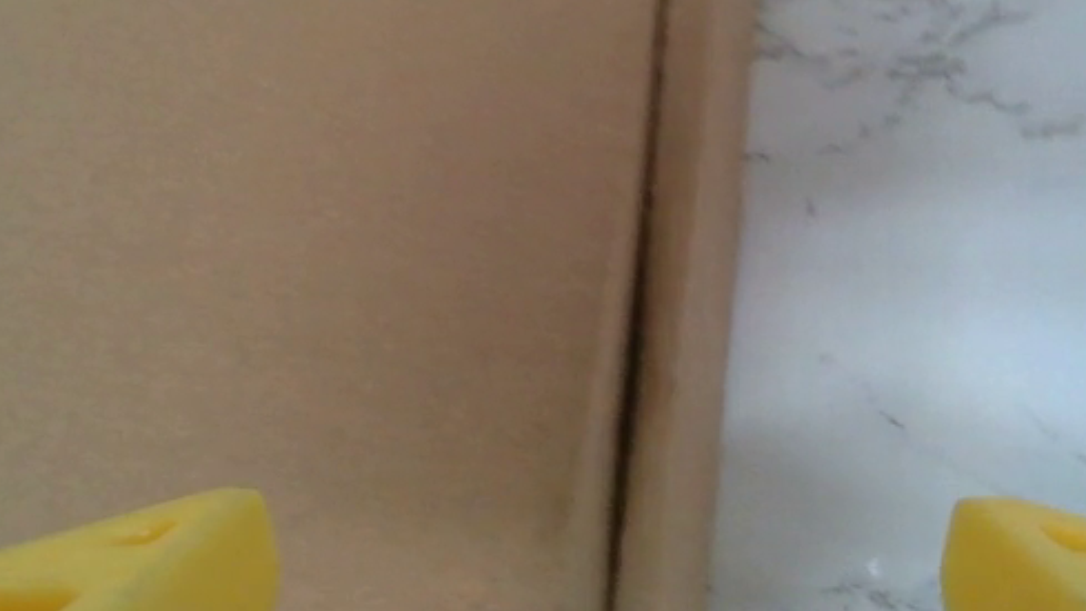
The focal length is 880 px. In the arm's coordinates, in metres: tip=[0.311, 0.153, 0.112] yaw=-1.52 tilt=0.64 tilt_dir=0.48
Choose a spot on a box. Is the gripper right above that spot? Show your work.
Box: at (316, 176)
Going straight down, the gripper lands at: (750, 435)
Error right in the picture ≈ -0.065 m
Error up in the picture ≈ 0.048 m
Picture right, in the arm's axes = (cos(yaw), sin(yaw)) = (cos(-1.52), sin(-1.52)) = (0.051, -0.999)
Picture up, in the arm's axes = (-sin(yaw), cos(yaw)) = (0.999, 0.051)
Move = error right * picture right + error up * picture up = -0.065 * (0.051, -0.999) + 0.048 * (0.999, 0.051) = (0.045, 0.067) m
New position = tip + move = (0.311, 0.153) + (0.045, 0.067) = (0.356, 0.220) m
Length of the move = sqrt(0.045^2 + 0.067^2) = 0.081 m
Lined up (within 0.02 m)? 0.081 >= 0.02, so no
